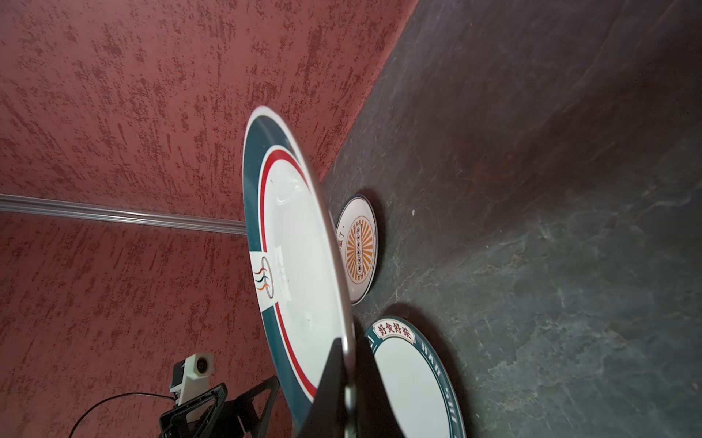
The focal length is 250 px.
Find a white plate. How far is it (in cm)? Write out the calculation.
Position in the image: (357, 227)
Endpoints: (352, 197), (364, 296)
Span in pixels = sqrt((364 - 352)**2 + (296 - 197)**2) = 100 px
Physical span ~ 16.8 cm
Depth = focal length * physical span / span in pixels = 250 * 16.8 / 100 = 42.0 cm
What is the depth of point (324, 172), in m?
0.736
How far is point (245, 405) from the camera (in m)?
0.368
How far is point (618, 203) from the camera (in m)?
0.149
